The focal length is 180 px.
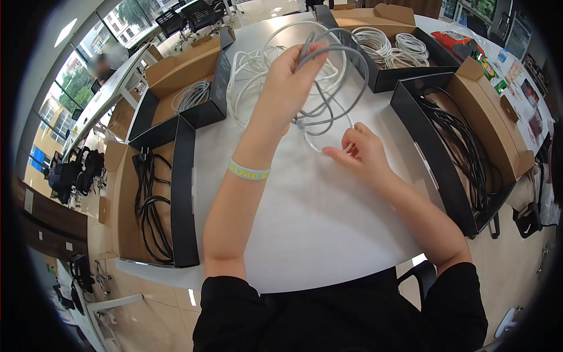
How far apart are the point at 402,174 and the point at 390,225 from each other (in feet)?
0.341

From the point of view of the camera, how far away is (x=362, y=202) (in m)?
0.298

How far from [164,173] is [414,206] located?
537mm

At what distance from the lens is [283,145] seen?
0.364 m

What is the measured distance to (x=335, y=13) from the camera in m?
0.531

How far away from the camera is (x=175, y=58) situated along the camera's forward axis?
0.604 metres

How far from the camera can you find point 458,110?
297 mm

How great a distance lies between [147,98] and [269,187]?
55.8 cm

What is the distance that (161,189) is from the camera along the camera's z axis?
36.2 cm

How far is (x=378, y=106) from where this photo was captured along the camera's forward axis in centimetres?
37.0

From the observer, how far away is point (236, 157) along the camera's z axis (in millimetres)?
189

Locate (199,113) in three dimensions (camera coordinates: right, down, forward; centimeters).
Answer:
(-25.0, -13.6, 44.0)

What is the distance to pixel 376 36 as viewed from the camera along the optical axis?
39.4 centimetres

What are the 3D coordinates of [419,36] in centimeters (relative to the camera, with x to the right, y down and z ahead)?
(44.9, -44.0, 38.4)

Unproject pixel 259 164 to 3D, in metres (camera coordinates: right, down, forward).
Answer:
(-0.033, 0.002, 0.194)
